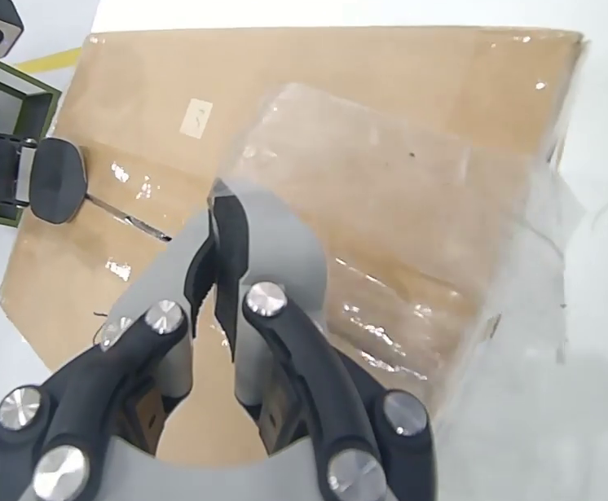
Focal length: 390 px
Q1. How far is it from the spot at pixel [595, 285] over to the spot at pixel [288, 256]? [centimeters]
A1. 24.2 centimeters

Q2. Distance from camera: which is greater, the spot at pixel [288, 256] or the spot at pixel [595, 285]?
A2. the spot at pixel [595, 285]

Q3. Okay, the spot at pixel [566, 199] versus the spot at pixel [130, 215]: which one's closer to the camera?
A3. the spot at pixel [130, 215]

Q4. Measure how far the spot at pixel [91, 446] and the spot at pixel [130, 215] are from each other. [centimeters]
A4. 18.4 centimeters

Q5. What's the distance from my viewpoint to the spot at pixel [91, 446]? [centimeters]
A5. 5.8 centimeters

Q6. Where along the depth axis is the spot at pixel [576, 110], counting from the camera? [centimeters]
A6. 26.7 centimeters

